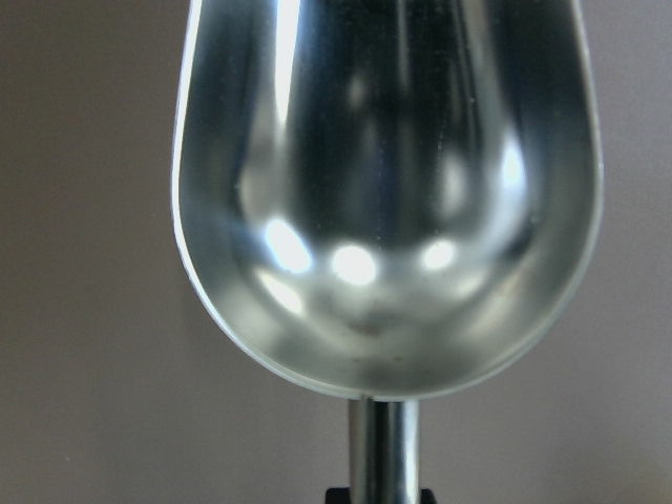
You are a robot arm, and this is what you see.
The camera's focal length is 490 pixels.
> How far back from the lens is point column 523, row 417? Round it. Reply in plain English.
The distance between the lens and point column 523, row 417 is 26 cm.
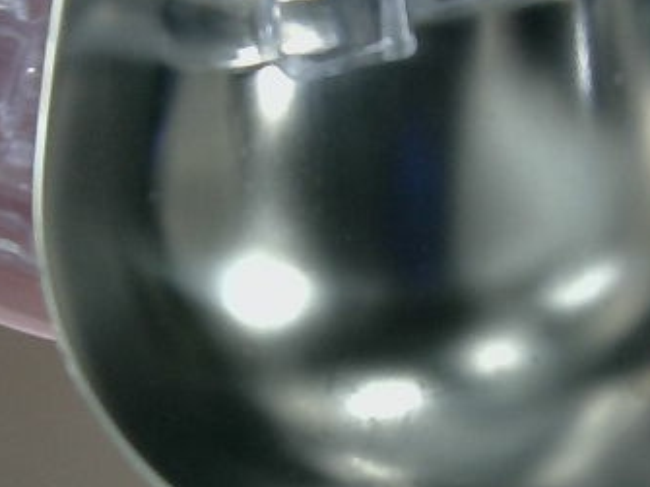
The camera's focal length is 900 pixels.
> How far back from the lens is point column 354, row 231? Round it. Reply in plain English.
The distance between the lens and point column 354, row 231 is 15 cm.
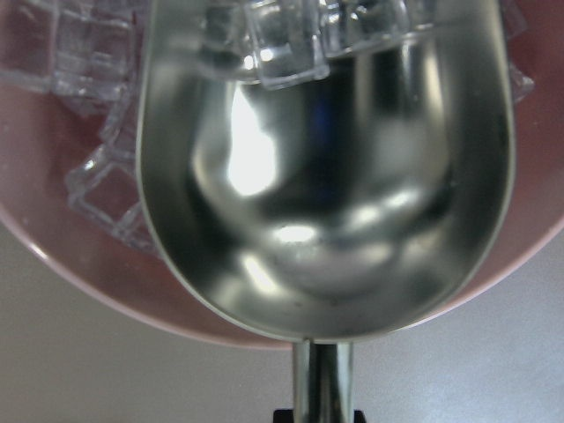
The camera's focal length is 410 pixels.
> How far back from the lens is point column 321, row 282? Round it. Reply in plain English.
The distance between the lens and point column 321, row 282 is 15 cm.
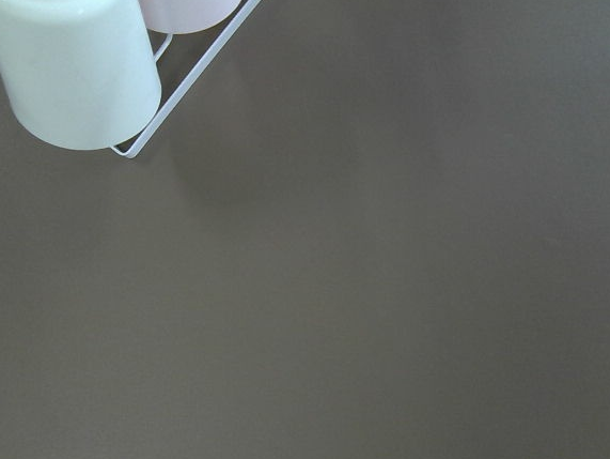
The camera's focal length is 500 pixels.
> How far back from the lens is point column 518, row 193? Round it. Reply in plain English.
The distance between the lens and point column 518, row 193 is 35 cm.
